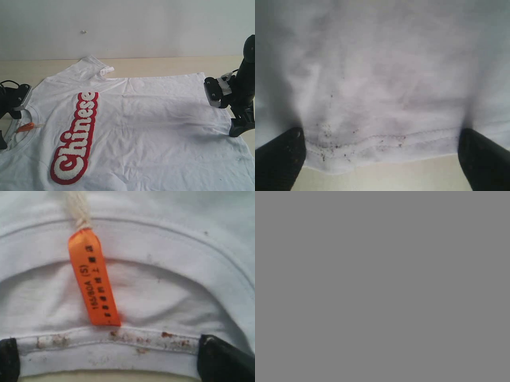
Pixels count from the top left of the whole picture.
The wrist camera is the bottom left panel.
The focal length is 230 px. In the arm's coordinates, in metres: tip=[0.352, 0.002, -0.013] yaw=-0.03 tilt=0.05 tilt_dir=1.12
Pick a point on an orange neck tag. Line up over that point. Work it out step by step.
Orange neck tag: pixel (94, 277)
Spot straight below the gripper: (108, 352)
Offset right in the image ≈ -0.006 m
Offset up in the image ≈ 0.045 m
Image right, in the arm's axes = (cos(yaw), sin(yaw)) = (cos(-0.03), sin(-0.03)) = (1.000, -0.030)
Image up, in the arm's axes = (-sin(yaw), cos(yaw)) = (0.030, 1.000)
Move = offset right × image right + offset up × image up = -0.006 × (1.000, -0.030) + 0.045 × (0.030, 1.000) = (-0.005, 0.045) m
Target = tip + move = (0.352, 0.002) + (-0.005, 0.045) = (0.347, 0.047) m
Length of the move = √((-0.005)² + 0.045²) = 0.045 m
Lined up to begin with (within 0.02 m)? 0.045 ≥ 0.02, so no
